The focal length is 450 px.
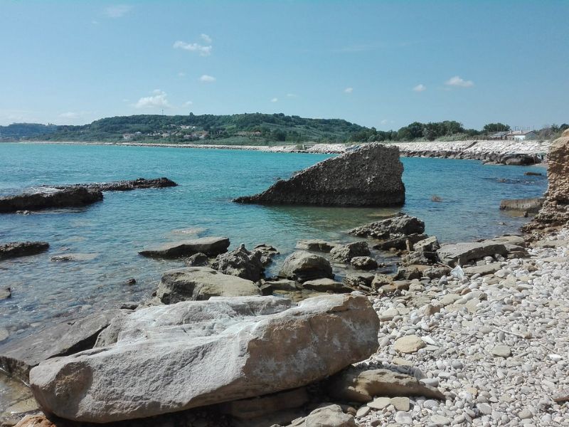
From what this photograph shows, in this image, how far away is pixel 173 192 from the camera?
29.3 metres

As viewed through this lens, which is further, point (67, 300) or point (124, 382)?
point (67, 300)

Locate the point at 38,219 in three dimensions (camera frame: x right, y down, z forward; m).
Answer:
(-10.48, 0.26, 18.98)

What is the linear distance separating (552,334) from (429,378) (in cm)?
220

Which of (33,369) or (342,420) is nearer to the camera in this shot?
(342,420)

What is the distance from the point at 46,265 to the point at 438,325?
32.9 ft

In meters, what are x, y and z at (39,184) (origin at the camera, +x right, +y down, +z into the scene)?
(-17.32, -2.04, 31.47)

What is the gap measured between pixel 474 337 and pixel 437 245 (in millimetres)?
6806

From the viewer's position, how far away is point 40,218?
19.3 meters

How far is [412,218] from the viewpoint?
51.8 feet

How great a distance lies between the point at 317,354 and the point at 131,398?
6.29ft

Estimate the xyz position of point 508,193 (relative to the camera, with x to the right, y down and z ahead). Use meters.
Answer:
(15.54, -1.40, 30.83)

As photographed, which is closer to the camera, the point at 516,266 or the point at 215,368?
the point at 215,368

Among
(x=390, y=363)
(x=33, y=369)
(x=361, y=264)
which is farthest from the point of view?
(x=361, y=264)

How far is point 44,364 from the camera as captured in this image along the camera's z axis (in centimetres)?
467

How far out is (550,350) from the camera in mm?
5520

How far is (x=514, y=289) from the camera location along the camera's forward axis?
8.18 m

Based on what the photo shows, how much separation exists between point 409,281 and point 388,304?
1908mm

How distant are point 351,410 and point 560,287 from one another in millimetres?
5473

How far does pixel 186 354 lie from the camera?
448 cm

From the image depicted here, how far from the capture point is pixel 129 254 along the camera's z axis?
13.1 meters

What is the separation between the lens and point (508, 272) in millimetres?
9664

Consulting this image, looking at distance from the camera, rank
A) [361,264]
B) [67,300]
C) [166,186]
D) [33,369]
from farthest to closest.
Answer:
[166,186], [361,264], [67,300], [33,369]
